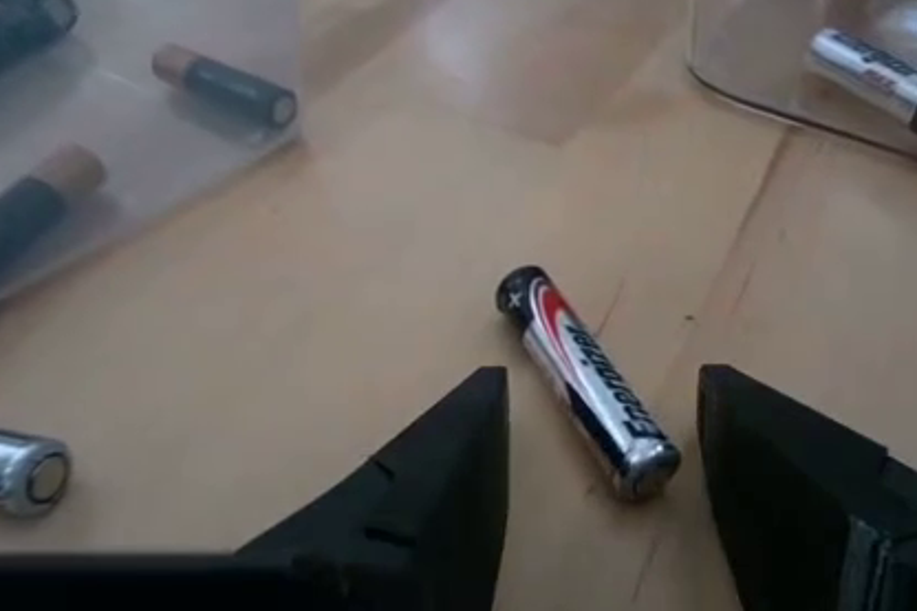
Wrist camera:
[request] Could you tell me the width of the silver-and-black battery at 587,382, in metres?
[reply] Approx. 0.010 m
